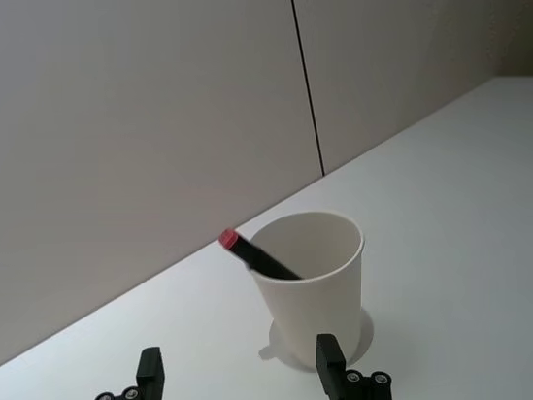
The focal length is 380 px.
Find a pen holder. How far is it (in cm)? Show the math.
Location: (320, 245)
Edge pixels: (304, 364), (308, 212)
Span in the image = sqrt((308 - 304)**2 + (364 - 212)**2) = 152 px
Actual span ~ 12.5 cm
Depth = focal length * actual span / span in the image = 380 * 12.5 / 152 = 31.2 cm
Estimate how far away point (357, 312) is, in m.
0.288
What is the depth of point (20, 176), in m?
0.381
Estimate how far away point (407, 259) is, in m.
0.394
